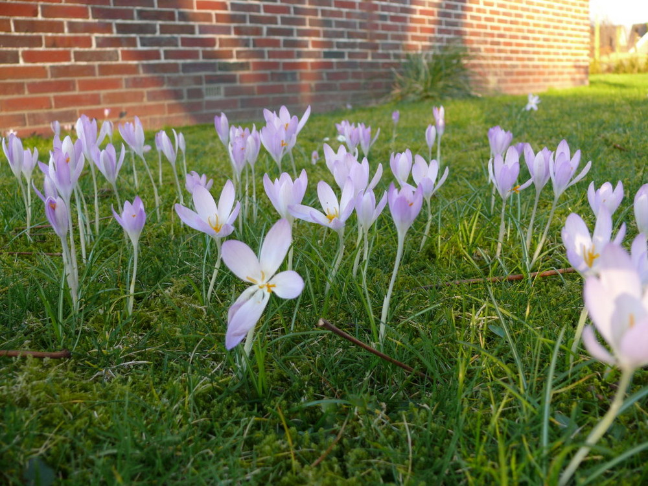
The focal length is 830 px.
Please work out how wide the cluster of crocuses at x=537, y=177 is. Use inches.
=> 3.4 in
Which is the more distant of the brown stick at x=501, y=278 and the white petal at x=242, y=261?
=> The brown stick
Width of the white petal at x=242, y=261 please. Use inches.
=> 0.6 in
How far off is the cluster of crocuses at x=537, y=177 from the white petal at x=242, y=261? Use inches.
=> 10.3 in
